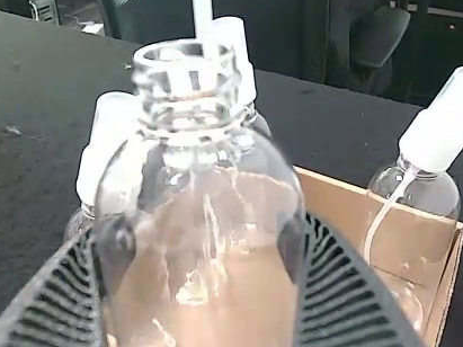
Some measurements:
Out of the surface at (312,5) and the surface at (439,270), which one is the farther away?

the surface at (312,5)

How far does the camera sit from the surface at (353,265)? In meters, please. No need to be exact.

0.10 m

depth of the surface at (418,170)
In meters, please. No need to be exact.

0.22 m

